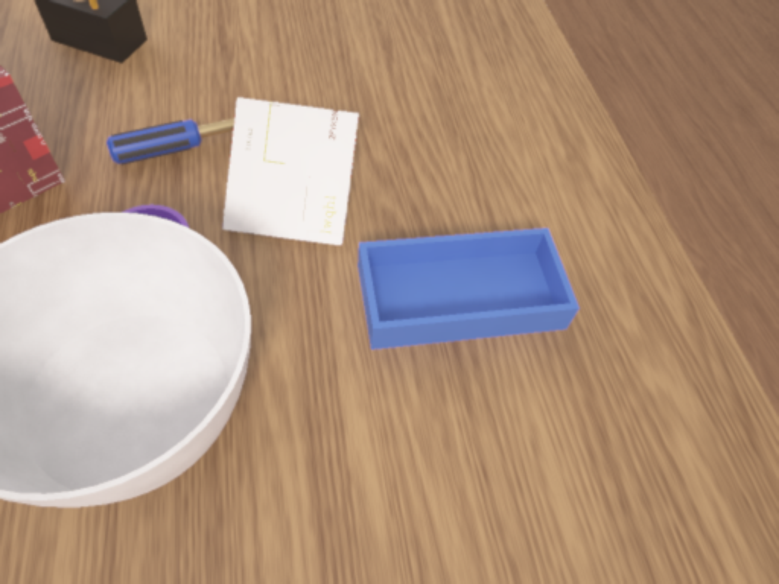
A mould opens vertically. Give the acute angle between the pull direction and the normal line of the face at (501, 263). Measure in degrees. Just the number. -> 2
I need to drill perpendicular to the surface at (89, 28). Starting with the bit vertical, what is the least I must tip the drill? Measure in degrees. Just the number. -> 90
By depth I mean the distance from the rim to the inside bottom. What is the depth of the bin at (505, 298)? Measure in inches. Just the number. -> 1
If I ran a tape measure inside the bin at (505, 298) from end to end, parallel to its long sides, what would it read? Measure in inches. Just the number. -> 5
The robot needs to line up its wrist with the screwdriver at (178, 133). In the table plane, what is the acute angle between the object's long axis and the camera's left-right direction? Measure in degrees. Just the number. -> 23
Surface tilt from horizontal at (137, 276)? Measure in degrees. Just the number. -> 72
